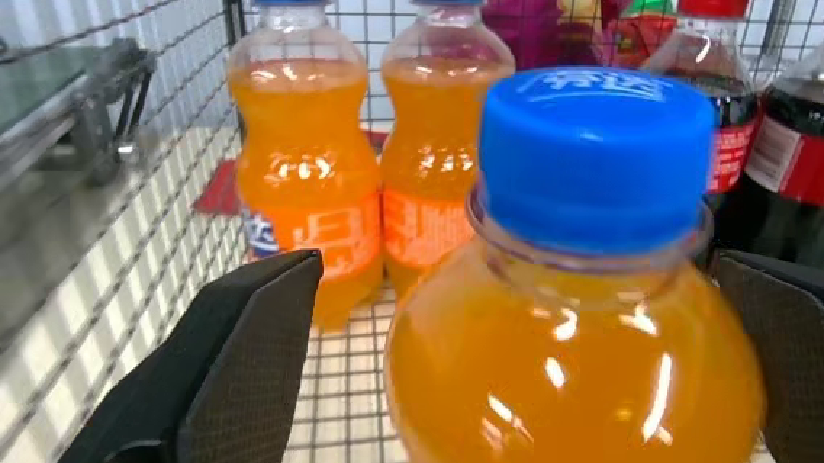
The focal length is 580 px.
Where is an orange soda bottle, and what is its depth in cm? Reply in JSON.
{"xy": [298, 73], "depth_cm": 22.9}
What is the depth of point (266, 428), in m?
0.075
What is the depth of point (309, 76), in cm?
23.0
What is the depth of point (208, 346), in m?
0.065
